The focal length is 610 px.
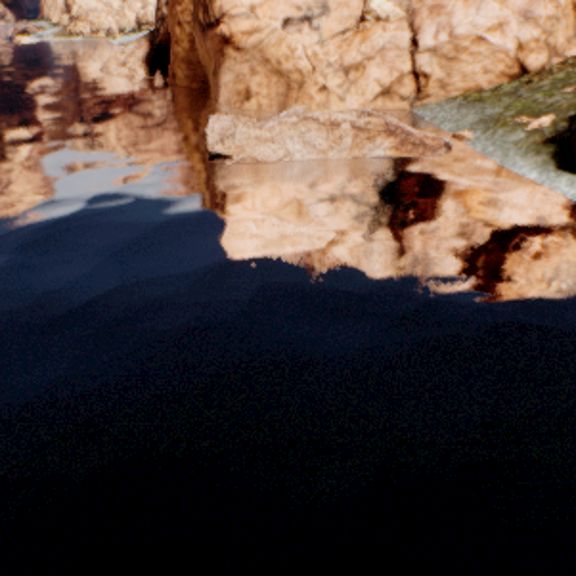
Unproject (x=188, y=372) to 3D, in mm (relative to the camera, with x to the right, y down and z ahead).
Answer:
(-2390, 2013, 14446)

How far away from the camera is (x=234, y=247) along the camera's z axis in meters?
21.2

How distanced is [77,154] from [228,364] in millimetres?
22186

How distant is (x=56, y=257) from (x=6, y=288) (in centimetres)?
246

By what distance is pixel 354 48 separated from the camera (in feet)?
149

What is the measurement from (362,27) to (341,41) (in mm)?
1913

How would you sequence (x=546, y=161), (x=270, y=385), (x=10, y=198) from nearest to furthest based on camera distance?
(x=270, y=385)
(x=10, y=198)
(x=546, y=161)

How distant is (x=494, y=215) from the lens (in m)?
24.3

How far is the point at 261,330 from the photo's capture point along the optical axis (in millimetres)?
16258

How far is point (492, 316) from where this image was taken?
16957 mm

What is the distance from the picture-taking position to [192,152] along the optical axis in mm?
32732

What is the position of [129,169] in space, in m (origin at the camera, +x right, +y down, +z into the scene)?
(-7.83, -5.79, 29.86)

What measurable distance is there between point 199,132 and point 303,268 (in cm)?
2016

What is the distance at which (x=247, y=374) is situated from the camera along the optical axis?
1441 cm

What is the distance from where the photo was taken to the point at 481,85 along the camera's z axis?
137 feet

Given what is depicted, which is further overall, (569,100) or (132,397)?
(569,100)

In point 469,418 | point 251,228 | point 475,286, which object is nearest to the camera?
point 469,418

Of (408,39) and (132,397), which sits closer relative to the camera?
(132,397)

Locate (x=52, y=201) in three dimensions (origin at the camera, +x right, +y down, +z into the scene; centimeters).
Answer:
(-990, -359, 2540)

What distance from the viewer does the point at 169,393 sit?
44.9 ft

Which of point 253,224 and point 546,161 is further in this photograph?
point 546,161

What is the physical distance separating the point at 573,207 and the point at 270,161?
14.0 m

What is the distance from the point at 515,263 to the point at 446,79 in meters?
26.3
